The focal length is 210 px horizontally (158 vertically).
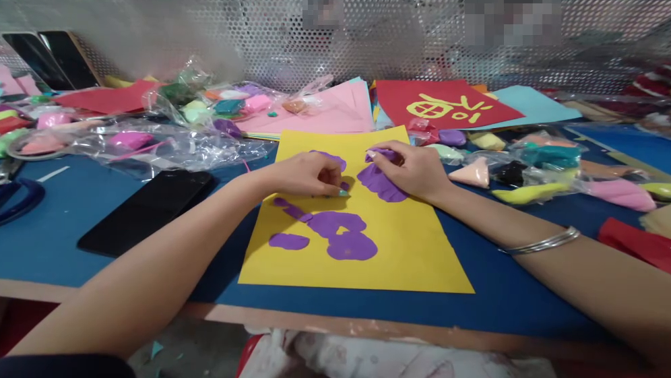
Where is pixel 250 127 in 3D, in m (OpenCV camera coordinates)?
(-0.167, -0.159, 0.390)

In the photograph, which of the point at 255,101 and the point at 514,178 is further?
the point at 255,101

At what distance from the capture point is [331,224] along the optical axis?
0.832ft

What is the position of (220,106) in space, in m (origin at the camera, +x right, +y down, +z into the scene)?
(-0.238, -0.225, 0.399)

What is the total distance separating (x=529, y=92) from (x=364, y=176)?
1.414ft

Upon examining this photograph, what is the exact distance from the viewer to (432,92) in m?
0.481

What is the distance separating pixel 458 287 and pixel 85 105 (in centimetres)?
76.1

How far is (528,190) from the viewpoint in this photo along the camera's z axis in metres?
0.282

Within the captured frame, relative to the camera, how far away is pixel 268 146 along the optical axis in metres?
0.338

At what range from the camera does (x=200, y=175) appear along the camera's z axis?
11.30 inches

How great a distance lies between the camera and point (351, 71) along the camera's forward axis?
55.4cm

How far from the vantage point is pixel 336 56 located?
53.5cm

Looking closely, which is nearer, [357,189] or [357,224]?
[357,224]

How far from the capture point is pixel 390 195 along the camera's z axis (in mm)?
295

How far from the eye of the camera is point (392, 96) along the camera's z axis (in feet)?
1.578

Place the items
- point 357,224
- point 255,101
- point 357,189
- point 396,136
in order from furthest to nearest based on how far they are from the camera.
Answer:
point 255,101
point 396,136
point 357,189
point 357,224

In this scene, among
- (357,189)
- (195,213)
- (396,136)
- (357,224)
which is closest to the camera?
(195,213)

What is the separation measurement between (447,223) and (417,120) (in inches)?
9.06

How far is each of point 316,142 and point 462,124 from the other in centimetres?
27.1

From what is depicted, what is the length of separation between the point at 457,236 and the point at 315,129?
303mm

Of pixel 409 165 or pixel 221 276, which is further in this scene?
pixel 409 165

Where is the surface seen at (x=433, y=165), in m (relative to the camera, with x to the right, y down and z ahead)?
(0.113, -0.038, 0.262)

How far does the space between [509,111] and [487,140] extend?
99mm
